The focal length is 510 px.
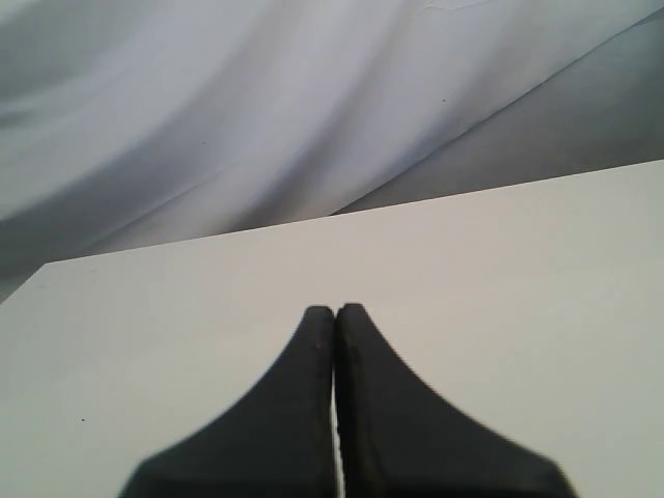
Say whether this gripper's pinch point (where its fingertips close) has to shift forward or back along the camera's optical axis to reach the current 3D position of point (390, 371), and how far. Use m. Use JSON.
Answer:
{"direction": "back", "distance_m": 0.035}

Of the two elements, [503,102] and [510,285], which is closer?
[510,285]

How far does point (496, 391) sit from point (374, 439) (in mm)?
342

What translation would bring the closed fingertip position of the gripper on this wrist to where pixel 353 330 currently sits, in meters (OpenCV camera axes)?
(0.003, -0.011, -0.019)

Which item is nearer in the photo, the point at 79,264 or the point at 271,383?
the point at 271,383

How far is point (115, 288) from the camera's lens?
65.4 centimetres

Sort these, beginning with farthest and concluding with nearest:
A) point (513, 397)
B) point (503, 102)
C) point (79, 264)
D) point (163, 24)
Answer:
point (503, 102) > point (163, 24) > point (79, 264) > point (513, 397)

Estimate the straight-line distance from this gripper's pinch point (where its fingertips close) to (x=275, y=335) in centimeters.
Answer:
38.3

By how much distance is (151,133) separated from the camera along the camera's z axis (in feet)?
3.005

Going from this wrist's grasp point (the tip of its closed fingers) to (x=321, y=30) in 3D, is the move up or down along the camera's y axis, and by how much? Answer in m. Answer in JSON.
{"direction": "up", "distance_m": 0.362}

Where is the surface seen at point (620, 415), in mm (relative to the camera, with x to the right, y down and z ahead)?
(187, 122, 332)

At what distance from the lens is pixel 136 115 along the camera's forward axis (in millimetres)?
900

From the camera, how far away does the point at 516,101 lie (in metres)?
0.937

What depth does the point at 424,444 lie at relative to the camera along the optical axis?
6.1 centimetres

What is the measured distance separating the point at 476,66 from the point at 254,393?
0.921 m

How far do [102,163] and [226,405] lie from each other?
0.650 m

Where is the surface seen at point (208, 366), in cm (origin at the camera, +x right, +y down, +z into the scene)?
(-11.2, 12.9, 47.0)

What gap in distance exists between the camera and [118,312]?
0.594 meters

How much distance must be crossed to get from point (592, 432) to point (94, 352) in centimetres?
45.6

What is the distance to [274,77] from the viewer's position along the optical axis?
896 mm

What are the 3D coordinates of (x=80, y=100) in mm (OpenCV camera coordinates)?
(-427, -216, 882)

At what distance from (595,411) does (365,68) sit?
0.690 meters

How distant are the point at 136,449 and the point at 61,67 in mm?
703

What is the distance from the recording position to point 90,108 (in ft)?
2.911

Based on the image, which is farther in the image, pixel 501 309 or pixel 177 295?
pixel 177 295

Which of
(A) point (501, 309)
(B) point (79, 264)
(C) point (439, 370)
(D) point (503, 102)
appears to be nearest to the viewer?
(C) point (439, 370)

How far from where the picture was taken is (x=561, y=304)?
443 millimetres
